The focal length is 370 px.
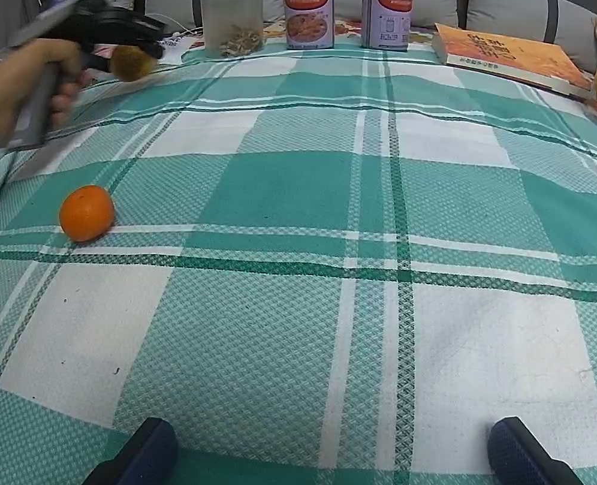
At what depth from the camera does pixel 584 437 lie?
0.086 metres

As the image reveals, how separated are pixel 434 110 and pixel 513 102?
11.0 cm

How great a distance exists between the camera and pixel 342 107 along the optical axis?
11.03 inches

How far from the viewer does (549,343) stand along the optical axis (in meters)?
0.116

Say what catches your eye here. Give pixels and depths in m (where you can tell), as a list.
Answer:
- clear jar (232, 17)
- orange book (505, 57): 0.376 m
- checked bedspread (385, 274): 0.148 m

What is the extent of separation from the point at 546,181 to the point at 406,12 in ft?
1.084

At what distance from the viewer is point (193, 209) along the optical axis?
0.632 ft

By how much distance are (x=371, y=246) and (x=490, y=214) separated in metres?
0.071

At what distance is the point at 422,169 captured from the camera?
0.206 m

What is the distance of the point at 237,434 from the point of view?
10.3 centimetres

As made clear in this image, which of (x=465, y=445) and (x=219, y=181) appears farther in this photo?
(x=219, y=181)

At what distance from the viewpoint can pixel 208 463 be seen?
0.096m

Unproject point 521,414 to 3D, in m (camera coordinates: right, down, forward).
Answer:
(0.075, 0.055, 0.097)

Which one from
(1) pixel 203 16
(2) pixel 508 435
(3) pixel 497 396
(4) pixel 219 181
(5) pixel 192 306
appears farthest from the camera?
(1) pixel 203 16

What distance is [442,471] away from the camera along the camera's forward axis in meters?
0.088

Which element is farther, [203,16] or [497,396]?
[203,16]

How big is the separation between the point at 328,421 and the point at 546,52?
22.47 inches

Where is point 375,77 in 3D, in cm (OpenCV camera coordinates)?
(7.2, -17.0, 34.2)
